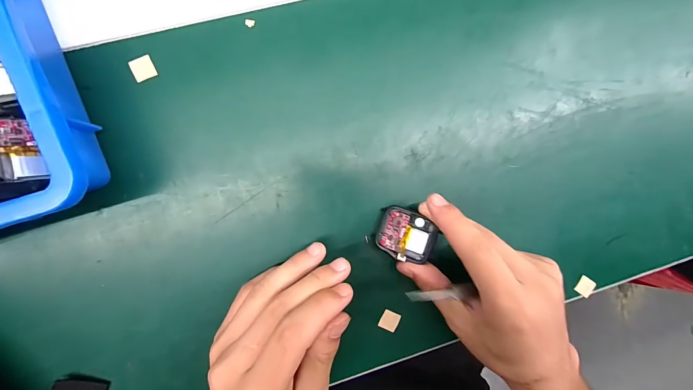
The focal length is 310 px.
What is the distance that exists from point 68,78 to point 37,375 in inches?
8.28

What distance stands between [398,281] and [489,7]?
23.7 centimetres

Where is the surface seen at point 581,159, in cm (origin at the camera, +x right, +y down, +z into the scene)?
(20.7, -3.1, 27.4)

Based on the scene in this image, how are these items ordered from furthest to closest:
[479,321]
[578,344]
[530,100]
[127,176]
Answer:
[578,344] > [530,100] > [127,176] > [479,321]

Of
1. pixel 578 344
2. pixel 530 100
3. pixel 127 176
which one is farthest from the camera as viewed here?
pixel 578 344

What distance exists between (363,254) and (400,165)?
0.078m

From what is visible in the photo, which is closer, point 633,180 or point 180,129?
point 180,129

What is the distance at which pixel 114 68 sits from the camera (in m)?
0.222

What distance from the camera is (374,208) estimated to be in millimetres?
253

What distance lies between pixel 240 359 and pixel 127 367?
13.1 cm

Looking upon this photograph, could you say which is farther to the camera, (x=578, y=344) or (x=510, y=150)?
(x=578, y=344)

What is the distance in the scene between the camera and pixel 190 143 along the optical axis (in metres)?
0.233

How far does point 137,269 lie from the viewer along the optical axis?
0.234 m

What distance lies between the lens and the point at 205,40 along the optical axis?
0.230m

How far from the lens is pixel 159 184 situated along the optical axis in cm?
23.4

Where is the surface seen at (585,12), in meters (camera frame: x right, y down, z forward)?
(0.208, -0.159, 0.270)

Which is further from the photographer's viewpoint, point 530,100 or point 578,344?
point 578,344

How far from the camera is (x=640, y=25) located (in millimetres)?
273

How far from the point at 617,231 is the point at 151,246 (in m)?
0.397

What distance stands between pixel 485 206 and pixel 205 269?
233mm

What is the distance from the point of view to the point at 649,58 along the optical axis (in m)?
0.273

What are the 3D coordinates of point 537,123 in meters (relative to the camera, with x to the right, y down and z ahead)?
(0.163, -0.061, 0.265)

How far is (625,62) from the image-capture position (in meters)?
0.273
